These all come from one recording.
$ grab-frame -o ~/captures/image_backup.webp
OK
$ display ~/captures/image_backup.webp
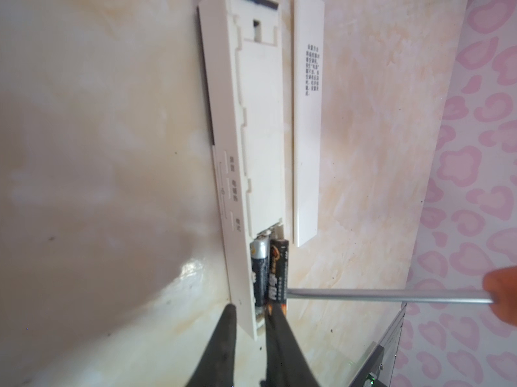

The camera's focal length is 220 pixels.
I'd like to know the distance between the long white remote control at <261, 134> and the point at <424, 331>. 76.5 cm.
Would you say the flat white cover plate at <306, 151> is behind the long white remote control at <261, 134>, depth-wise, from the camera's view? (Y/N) Y.
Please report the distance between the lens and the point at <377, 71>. 22.1 cm.
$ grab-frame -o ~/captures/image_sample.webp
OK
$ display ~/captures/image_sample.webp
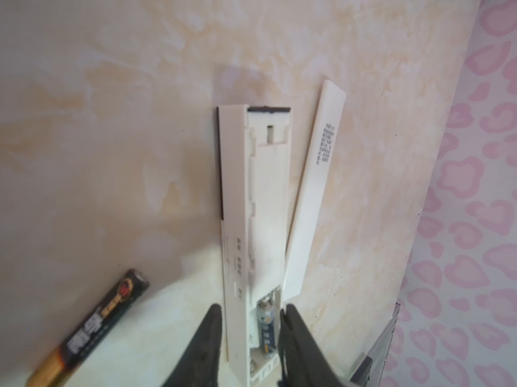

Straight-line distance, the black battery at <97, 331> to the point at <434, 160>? 60.7 cm.
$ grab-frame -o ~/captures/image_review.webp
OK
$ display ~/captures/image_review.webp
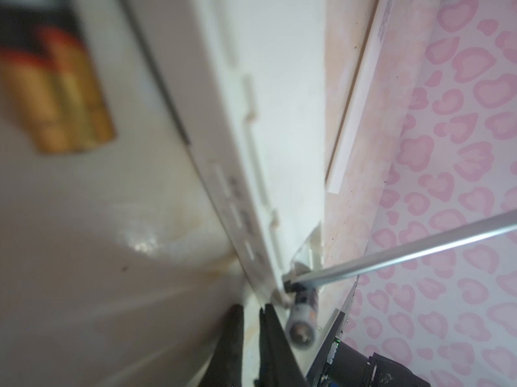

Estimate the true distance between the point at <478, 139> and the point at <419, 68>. 21.6 cm.
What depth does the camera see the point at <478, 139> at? 53.3 cm.
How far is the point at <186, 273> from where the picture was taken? 6.4 cm.
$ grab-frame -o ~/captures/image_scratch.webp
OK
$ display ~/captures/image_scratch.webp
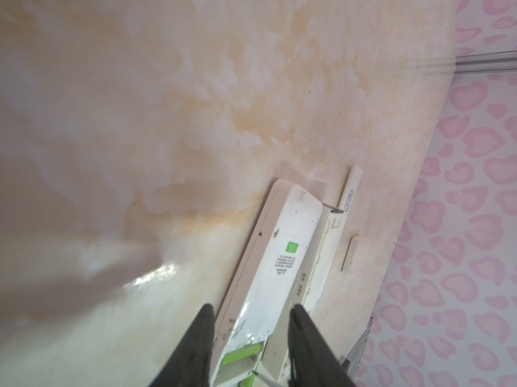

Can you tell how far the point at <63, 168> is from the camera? 6.7 cm.
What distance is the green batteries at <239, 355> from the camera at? 14.7 cm.
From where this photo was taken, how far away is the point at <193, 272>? 11.7 cm.
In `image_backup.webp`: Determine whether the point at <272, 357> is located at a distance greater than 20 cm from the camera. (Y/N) N.
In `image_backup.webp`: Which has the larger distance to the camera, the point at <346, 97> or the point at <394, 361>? The point at <394, 361>.
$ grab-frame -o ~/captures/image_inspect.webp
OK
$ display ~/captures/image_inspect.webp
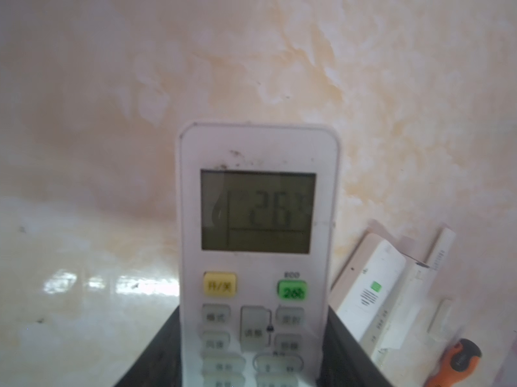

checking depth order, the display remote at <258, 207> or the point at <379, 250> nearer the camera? The display remote at <258, 207>.
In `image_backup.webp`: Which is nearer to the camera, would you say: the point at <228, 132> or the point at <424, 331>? The point at <228, 132>.
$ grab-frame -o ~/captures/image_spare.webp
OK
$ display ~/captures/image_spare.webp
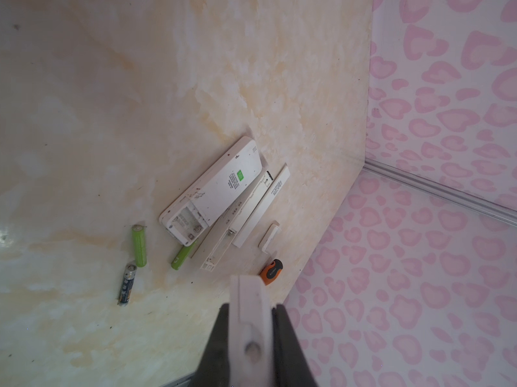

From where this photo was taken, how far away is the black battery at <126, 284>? 21.3 cm.
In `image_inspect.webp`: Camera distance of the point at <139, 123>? 10.9 cm.
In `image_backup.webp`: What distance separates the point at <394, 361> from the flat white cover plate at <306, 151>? 73.7 cm.
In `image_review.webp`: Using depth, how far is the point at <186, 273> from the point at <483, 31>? 79.5 cm.
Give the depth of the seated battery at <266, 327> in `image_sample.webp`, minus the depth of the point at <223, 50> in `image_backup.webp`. 4.8 cm.
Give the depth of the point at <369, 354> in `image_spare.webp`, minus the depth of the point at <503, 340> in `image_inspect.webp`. 21.7 cm.
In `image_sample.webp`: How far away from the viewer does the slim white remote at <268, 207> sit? 10.1 cm.
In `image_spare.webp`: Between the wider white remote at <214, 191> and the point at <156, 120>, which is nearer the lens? The point at <156, 120>.
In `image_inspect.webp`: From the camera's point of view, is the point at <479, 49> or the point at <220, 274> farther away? The point at <479, 49>.
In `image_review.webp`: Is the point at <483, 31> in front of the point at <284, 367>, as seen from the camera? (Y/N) N.
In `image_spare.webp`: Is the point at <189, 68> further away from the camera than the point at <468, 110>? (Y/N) N.
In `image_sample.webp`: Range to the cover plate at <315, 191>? 16.3 cm.
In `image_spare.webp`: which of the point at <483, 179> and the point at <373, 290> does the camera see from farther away The point at <373, 290>.
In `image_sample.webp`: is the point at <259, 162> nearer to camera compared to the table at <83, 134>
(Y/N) N.
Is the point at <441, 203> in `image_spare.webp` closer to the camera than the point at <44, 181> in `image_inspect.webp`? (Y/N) N.
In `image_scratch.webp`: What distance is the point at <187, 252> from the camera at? 11.1 cm.
